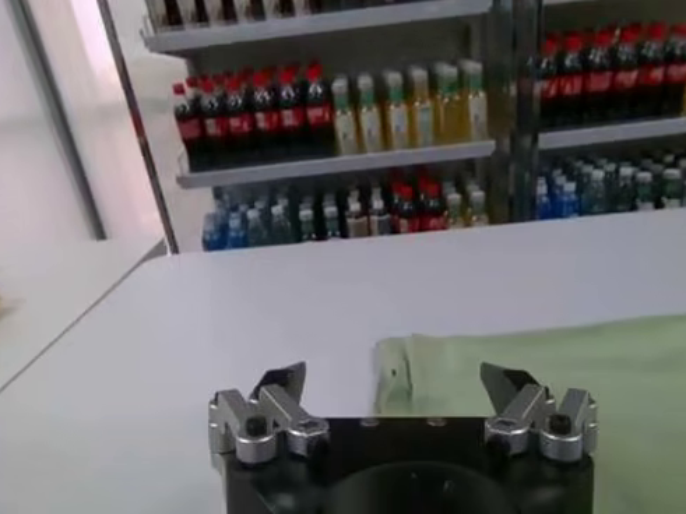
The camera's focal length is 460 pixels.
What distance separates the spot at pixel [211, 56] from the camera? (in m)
Roughly 1.425 meters.
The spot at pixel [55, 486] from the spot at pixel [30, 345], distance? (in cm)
Roughly 18.6 centimeters.
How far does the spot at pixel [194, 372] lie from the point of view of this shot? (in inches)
Roughly 13.3 inches.
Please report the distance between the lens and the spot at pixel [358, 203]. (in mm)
Roughly 1326 millimeters.
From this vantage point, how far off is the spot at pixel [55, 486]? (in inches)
Roughly 10.2 inches.
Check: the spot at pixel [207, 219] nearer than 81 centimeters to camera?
Nope.
